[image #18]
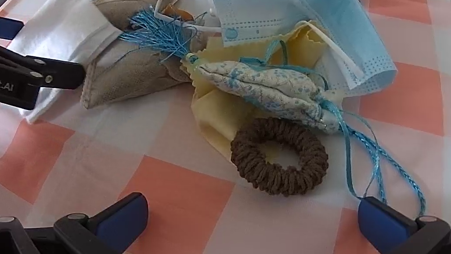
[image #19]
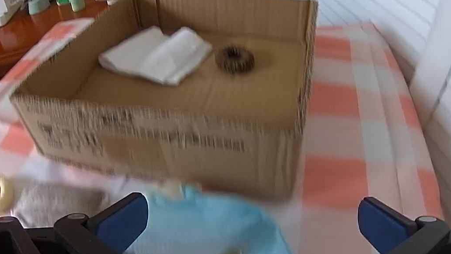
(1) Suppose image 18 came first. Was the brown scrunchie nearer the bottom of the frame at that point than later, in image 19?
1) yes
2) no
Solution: 1
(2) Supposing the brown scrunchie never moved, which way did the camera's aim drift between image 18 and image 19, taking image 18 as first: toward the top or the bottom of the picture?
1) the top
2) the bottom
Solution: 2
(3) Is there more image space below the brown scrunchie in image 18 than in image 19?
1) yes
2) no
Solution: 2
